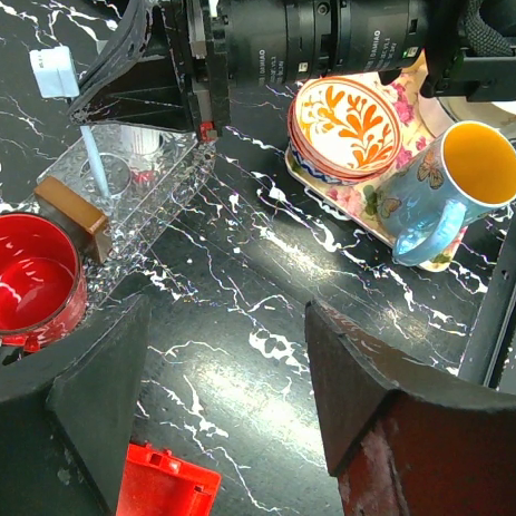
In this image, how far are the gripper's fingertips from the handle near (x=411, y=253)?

30.7 cm.

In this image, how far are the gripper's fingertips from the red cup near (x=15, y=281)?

28.5 cm.

